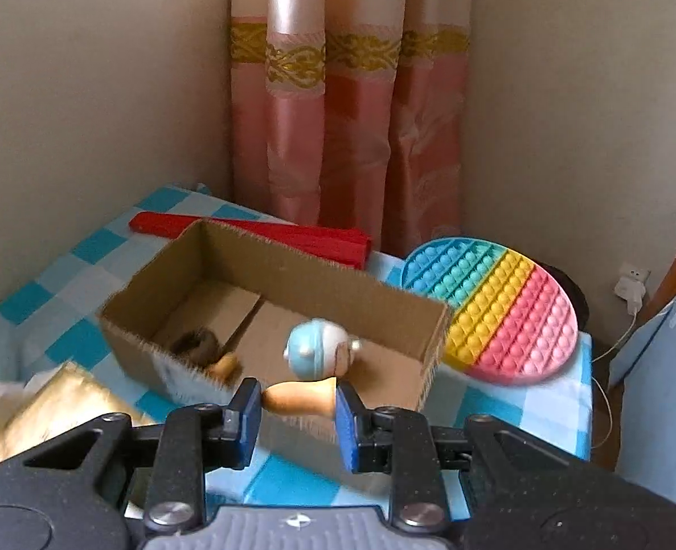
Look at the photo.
**Question:** What's the camera's distance to the spot at x=148, y=70? In centimeters, please.
**Answer:** 42.9 cm

**Question:** Along the viewing direction, how far away is the gold packet at x=69, y=403? In centimeters, please.
**Answer:** 21.0 cm

**Question:** What's the distance from my viewpoint to the open cardboard box at x=301, y=271? In centimeters, please.
**Answer:** 33.5 cm

**Question:** Is the rainbow bubble mat at x=495, y=312 more remote from the camera than the round light-blue soft toy at x=316, y=346?
**Answer:** yes

